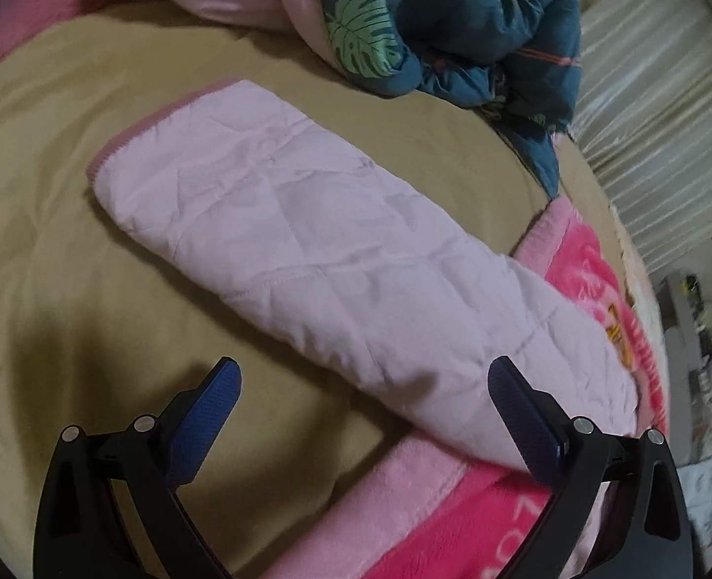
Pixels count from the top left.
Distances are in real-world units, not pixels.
The distance separating the spot at pixel 438,425 and the spot at pixel 442,71 is roughly 18.9 inches.
The z-distance from the camera to the spot at pixel 275,410 is 5.5 inches.
The spot at pixel 428,192 is at a depth of 11.0 inches.
